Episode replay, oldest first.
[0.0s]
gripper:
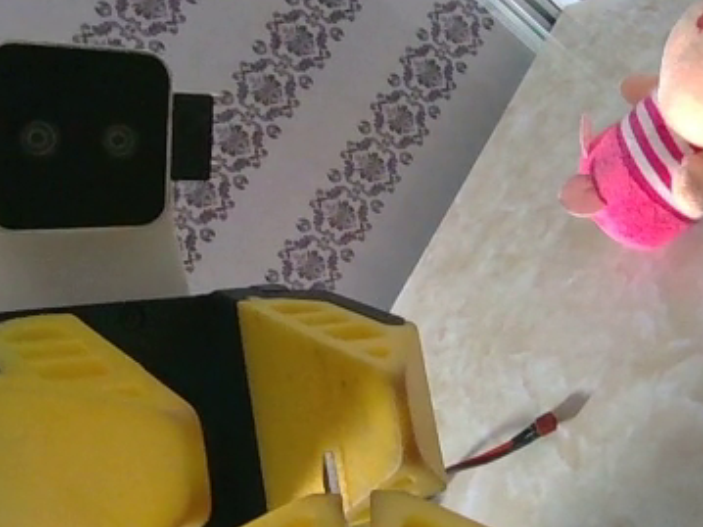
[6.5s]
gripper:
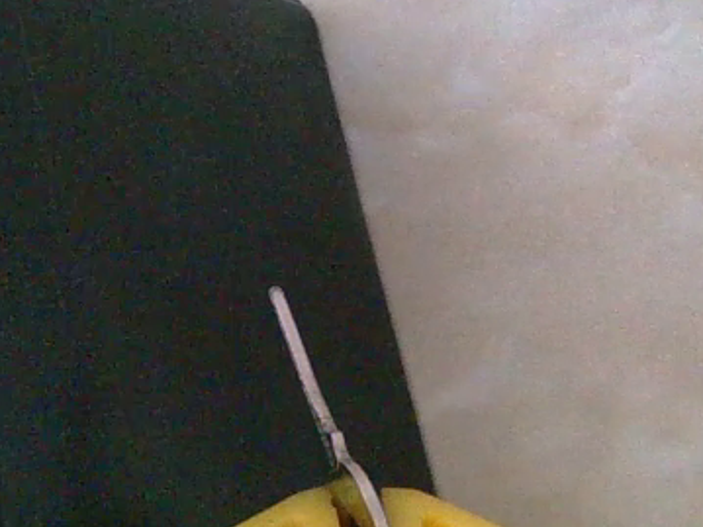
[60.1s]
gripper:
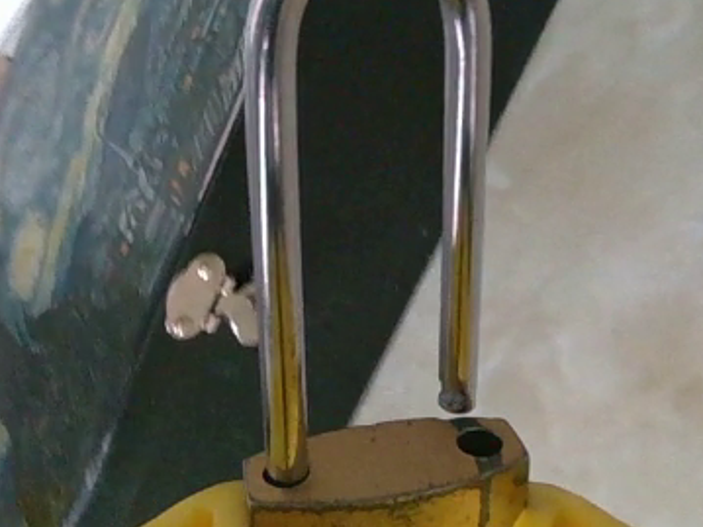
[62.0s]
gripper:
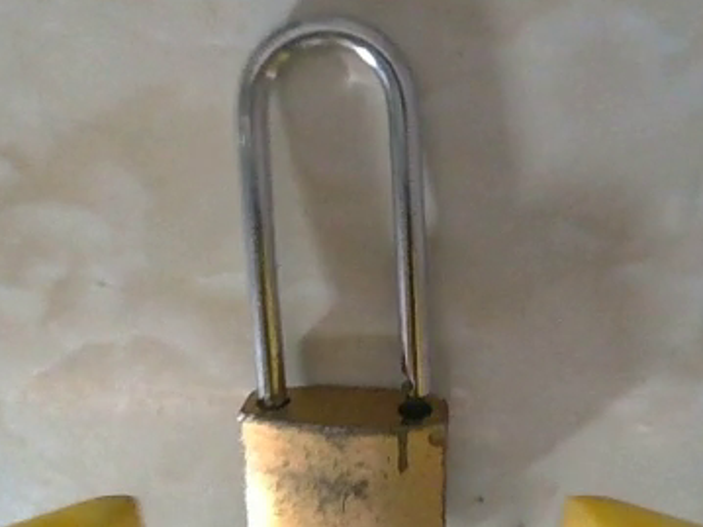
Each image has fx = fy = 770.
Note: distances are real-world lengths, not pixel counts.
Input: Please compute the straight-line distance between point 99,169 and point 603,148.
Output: 7.1 cm
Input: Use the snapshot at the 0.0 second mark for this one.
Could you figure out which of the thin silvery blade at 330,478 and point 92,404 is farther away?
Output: the thin silvery blade at 330,478
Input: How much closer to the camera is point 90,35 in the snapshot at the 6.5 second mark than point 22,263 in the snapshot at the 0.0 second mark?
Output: 7.4 cm
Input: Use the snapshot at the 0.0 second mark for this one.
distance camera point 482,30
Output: 83.2 cm
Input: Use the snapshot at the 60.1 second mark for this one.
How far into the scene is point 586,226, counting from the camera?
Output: 20.3 cm
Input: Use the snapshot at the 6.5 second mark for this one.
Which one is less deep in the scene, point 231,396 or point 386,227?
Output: point 231,396
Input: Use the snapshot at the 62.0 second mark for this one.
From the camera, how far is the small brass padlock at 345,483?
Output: 10.8 cm
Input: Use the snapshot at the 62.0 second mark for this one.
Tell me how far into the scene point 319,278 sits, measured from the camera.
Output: 11.3 cm
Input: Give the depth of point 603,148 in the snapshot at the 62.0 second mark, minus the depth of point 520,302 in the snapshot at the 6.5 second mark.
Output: -3.3 cm
